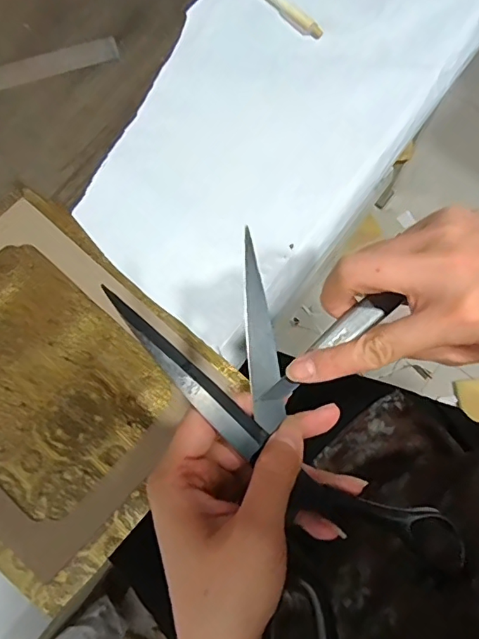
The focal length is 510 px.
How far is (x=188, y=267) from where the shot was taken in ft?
1.437

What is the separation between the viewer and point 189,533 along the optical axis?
0.754ft

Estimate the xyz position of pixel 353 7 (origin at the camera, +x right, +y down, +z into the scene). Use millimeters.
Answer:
(112, -303, 500)

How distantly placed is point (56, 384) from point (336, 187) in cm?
29.6

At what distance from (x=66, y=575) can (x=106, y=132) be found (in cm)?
37.7

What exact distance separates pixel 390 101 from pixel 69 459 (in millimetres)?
424

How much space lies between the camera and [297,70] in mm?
485

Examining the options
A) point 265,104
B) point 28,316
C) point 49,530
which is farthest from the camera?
point 265,104

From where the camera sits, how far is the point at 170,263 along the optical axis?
0.440m

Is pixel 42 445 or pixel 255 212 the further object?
pixel 255 212

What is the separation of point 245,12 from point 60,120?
21.0 centimetres

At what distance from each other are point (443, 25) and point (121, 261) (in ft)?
1.281

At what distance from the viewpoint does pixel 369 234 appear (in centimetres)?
119.6

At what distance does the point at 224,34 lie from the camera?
0.500 m

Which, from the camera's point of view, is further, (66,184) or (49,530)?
(66,184)

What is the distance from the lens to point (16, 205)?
1.498 feet

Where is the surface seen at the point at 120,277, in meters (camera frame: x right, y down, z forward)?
(-0.101, -0.035, 0.436)

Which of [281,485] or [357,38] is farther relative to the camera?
[357,38]

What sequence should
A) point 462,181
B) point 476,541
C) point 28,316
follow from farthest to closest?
point 462,181 > point 28,316 > point 476,541

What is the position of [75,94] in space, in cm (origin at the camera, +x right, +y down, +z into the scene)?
(-15.4, -21.2, 48.9)

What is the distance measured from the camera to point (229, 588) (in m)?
0.215

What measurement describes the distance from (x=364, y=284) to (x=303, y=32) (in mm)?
364

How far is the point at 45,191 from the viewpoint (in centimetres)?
46.1
